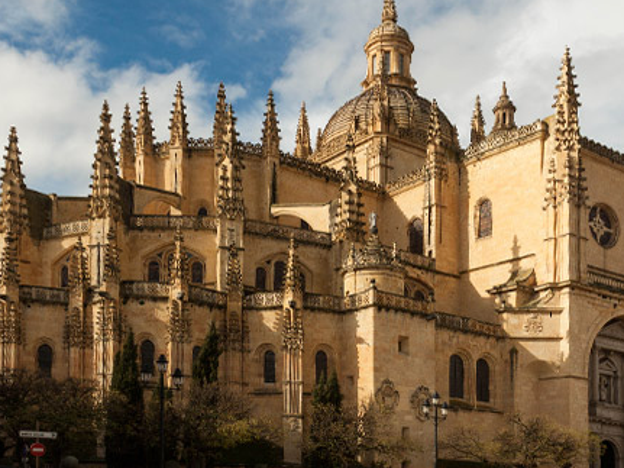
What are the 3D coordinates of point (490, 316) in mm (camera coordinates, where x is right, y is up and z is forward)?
(8566, -3971, 48829)

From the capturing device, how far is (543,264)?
46414 millimetres

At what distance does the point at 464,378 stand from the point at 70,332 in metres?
16.7

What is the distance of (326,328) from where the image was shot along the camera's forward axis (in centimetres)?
4129

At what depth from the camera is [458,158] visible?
52.9 meters

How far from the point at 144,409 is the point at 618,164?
27.6 metres

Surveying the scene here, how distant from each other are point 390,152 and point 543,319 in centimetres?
1877

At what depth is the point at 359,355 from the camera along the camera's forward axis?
4040 centimetres

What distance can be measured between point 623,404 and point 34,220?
96.5 feet

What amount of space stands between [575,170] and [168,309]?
19606 millimetres

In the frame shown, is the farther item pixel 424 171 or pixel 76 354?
pixel 424 171

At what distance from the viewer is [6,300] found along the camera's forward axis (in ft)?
129

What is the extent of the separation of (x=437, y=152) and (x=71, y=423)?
24.7 metres

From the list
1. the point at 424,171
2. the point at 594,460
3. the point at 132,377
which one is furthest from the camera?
the point at 424,171

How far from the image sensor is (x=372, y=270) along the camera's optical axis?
137ft

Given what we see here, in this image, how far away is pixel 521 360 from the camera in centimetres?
4531

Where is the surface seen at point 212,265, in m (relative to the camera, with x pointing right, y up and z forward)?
(-4.32, -1.38, 44.47)

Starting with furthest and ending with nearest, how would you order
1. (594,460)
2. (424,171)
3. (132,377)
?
(424,171)
(594,460)
(132,377)

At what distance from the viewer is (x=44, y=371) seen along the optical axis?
40.0 metres

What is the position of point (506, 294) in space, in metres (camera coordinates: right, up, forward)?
(8.93, -2.80, 46.68)

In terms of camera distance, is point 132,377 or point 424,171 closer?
point 132,377

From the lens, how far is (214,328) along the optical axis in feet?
128
